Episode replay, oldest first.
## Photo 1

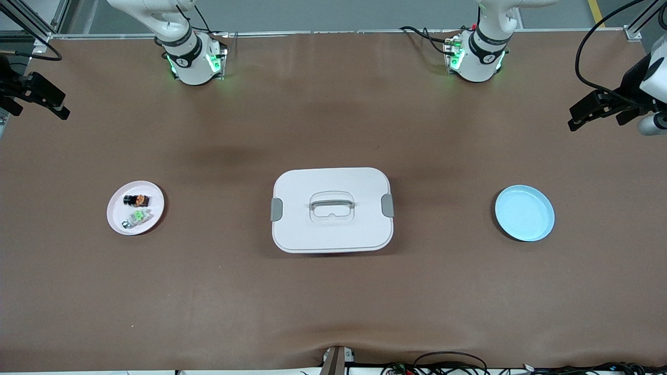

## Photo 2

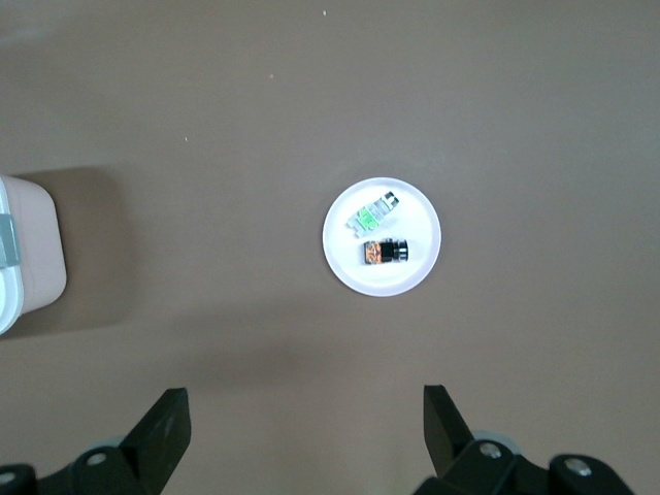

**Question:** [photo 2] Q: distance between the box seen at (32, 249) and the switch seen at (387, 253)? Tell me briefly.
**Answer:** About 19.8 inches apart.

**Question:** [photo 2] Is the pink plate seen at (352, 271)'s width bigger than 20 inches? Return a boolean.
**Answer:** false

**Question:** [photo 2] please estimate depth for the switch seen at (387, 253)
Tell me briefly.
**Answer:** 24.2 inches, roughly.

